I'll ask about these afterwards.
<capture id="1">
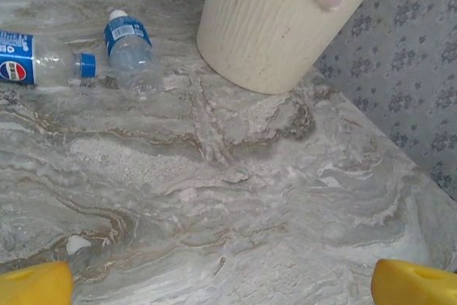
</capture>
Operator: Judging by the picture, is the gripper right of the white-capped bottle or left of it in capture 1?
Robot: right
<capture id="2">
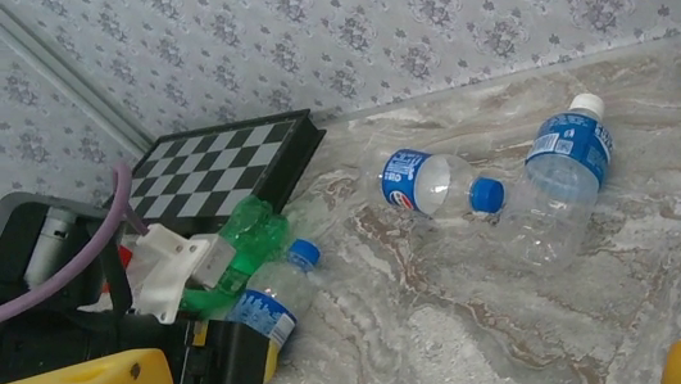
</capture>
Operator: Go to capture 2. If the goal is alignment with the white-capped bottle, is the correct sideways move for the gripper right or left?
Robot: right
